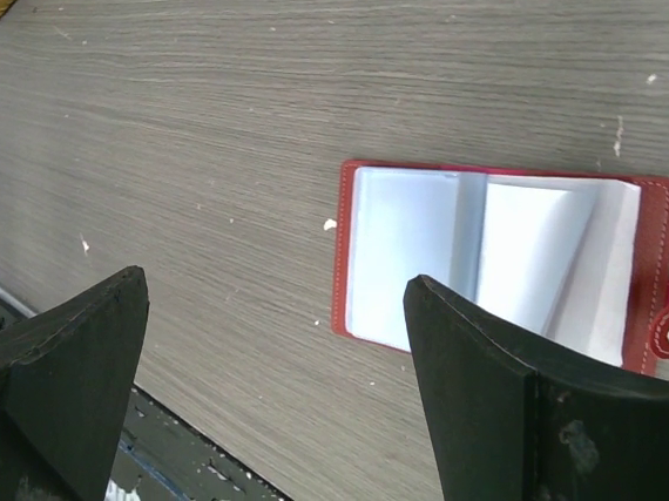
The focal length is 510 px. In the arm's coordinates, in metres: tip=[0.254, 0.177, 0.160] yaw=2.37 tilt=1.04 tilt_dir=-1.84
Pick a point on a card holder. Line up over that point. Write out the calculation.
Card holder: at (668, 310)
Spot straight below the gripper: (448, 250)
Offset right in the picture ~ 0.090 m
Offset up in the picture ~ -0.015 m
Picture right, in the arm's axes = (cos(yaw), sin(yaw)) = (cos(2.37), sin(2.37)) = (-0.717, 0.697)
Picture up, in the arm's axes = (-sin(yaw), cos(yaw)) = (-0.697, -0.717)
Move = offset right * picture right + offset up * picture up = 0.090 * (-0.717, 0.697) + (-0.015) * (-0.697, -0.717) = (-0.054, 0.073) m
Goal = tip + move = (0.254, 0.177) + (-0.054, 0.073) = (0.200, 0.250) m
Length of the move = sqrt((-0.054)**2 + 0.073**2) = 0.091 m
Lined up before moving (within 0.02 m)? 0.091 >= 0.02, so no
